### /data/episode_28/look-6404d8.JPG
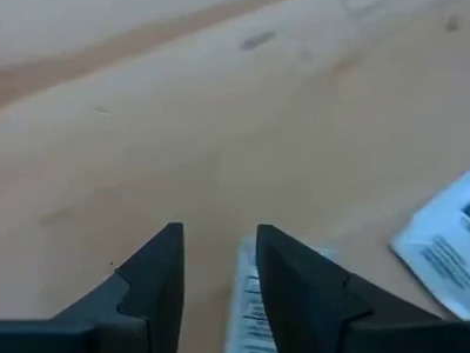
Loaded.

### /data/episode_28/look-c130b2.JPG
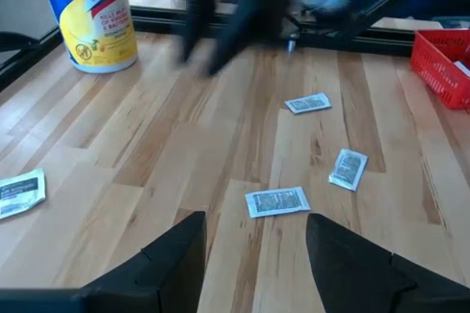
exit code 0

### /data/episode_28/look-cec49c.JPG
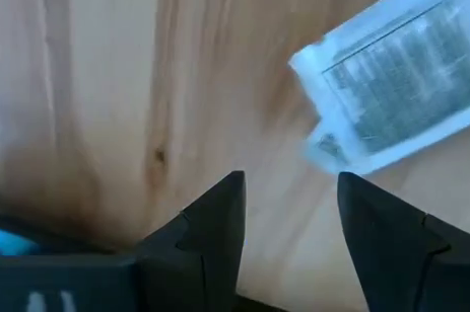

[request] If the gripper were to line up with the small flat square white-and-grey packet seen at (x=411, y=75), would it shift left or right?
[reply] right
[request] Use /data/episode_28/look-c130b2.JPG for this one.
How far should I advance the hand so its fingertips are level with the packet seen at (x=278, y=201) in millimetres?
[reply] 200 millimetres
